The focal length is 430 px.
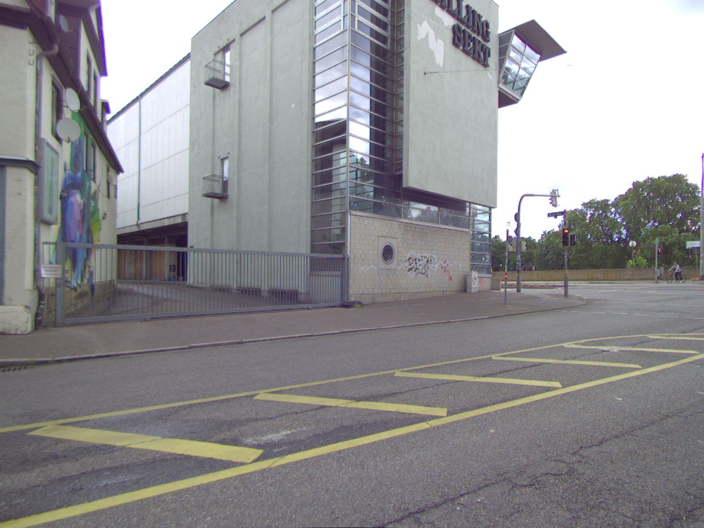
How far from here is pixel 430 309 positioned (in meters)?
14.8

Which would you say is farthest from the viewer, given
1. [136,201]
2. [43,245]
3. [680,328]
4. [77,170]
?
[136,201]

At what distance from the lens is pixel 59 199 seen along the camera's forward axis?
12.5m

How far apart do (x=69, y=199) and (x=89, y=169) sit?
453cm

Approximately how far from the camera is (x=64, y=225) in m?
13.2

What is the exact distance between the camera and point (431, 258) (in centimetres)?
2182

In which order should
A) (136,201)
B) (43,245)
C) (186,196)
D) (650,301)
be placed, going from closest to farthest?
1. (43,245)
2. (650,301)
3. (186,196)
4. (136,201)

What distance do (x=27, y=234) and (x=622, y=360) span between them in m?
12.2

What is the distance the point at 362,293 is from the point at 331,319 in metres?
6.09

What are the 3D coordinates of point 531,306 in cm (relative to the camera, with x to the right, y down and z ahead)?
(656, 151, 1589)

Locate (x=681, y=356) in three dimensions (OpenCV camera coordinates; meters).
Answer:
(5.44, 1.47, 7.17)

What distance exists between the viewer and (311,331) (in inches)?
411

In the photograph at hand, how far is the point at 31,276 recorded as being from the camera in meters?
10.0

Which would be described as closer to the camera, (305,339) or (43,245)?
(305,339)

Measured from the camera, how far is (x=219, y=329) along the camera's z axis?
10.2m

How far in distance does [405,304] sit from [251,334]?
800 cm

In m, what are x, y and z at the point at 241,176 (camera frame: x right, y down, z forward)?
(-5.90, -4.49, 23.11)

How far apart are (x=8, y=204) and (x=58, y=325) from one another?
2.82 meters

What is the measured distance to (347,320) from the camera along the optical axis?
1209 centimetres

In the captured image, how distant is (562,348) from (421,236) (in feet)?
45.3

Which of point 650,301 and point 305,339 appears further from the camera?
point 650,301

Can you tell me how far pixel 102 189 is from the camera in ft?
66.5

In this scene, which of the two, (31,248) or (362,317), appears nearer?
(31,248)
